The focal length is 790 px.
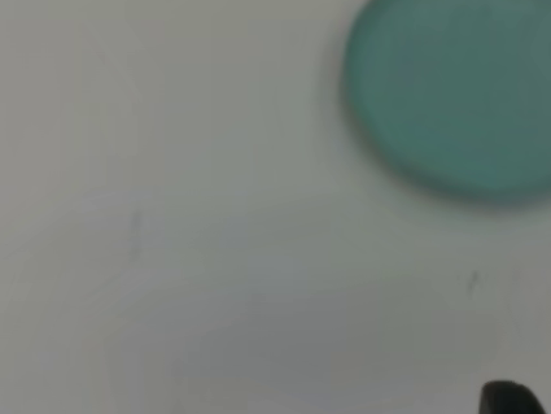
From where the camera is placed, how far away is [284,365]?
1.475ft

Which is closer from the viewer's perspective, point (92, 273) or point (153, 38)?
point (92, 273)

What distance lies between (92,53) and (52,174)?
100 mm

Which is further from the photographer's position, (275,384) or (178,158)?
(178,158)

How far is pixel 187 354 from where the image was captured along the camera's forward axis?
459 millimetres

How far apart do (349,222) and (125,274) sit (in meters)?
0.140

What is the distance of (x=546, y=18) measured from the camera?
557 millimetres

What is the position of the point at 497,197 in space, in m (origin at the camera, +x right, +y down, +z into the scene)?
(0.139, -0.006, 0.490)

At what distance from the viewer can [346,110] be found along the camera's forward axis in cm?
53.6

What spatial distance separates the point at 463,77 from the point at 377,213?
121 mm

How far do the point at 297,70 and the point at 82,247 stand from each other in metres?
0.188

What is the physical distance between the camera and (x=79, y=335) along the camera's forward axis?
47.1 centimetres

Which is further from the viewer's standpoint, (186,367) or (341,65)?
(341,65)

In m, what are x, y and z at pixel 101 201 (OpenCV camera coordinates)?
(-0.110, -0.003, 0.518)

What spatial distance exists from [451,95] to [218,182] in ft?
0.547

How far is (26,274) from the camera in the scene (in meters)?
0.496

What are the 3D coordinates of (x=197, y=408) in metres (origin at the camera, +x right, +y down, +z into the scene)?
(-0.043, 0.112, 0.442)

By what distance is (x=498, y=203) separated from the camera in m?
0.490

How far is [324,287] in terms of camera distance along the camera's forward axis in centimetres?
47.2

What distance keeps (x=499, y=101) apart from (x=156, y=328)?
267mm

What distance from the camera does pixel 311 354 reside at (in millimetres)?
451
